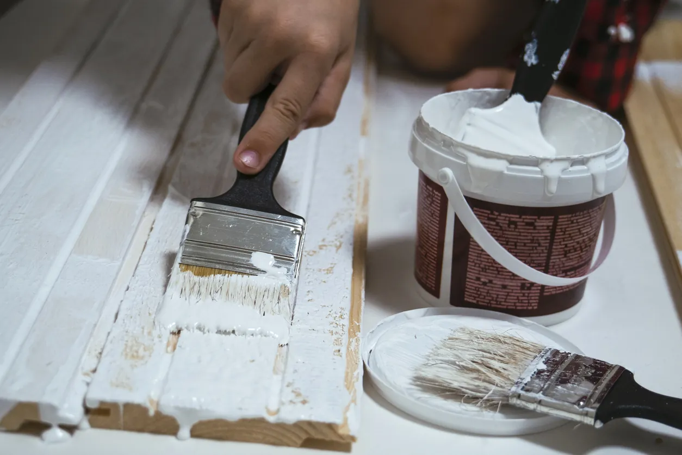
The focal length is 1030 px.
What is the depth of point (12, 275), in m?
0.59
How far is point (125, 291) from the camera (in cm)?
59.4
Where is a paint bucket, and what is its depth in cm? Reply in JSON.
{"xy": [513, 210], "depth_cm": 58.0}
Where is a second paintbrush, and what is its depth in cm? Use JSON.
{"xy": [236, 255], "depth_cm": 58.8}
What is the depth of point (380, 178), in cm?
81.5
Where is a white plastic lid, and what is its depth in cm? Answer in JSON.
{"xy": [421, 342], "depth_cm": 58.7}
